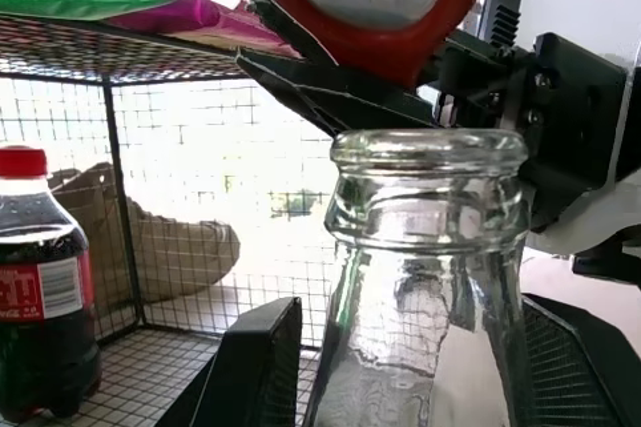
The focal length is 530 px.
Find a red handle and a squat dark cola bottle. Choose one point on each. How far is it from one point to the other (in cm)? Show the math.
Red handle: at (394, 64), depth: about 11.1 cm
Squat dark cola bottle: at (24, 244), depth: about 28.7 cm
Gap across the image: about 19.5 cm
Depth gap = 28.7 - 11.1 = 17.6 cm
Straight-line distance = sqrt(gap across the image^2 + depth gap^2) = sqrt(19.5^2 + 17.6^2) = 26.3 cm
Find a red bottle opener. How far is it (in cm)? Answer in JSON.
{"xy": [350, 13], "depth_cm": 10.4}
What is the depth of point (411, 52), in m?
0.108
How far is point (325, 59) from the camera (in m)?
0.117
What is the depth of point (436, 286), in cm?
7.8
